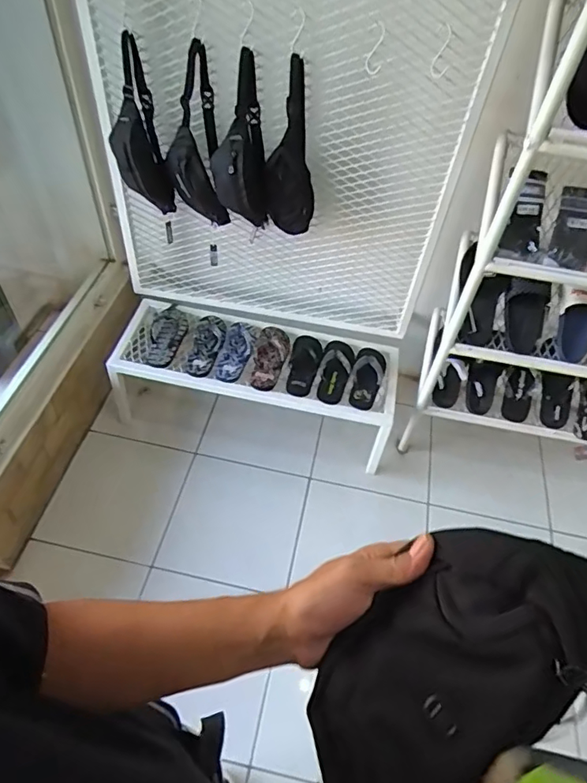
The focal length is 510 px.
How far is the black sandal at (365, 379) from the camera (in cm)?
160.3
